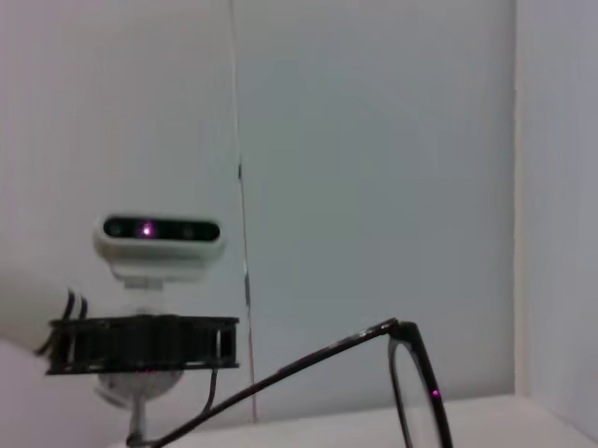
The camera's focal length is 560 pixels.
> i need the depth for the point at (335, 158)
[mm]
827
> How far away from the viewer does the point at (553, 356) sit? [mm]
809
> How far away from the viewer does the point at (280, 259) sit? [mm]
834
> Checking: how far is the point at (153, 196) from my camera right now? [mm]
787
